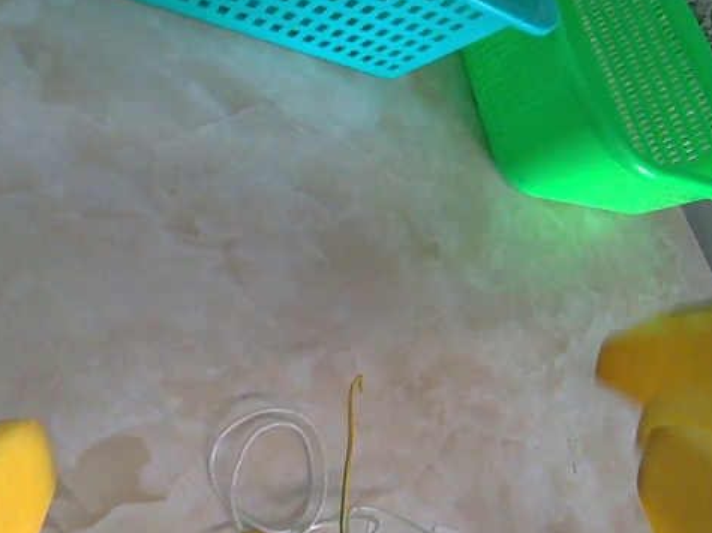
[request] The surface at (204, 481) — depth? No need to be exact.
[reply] Approximately 228mm
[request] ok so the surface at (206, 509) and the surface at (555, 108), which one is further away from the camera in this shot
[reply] The surface at (555, 108)
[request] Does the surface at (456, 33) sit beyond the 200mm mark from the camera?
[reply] Yes
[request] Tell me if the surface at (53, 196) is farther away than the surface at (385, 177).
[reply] No
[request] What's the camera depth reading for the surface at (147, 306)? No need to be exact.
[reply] Approximately 240mm
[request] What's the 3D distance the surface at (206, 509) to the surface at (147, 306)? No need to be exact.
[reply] Approximately 82mm
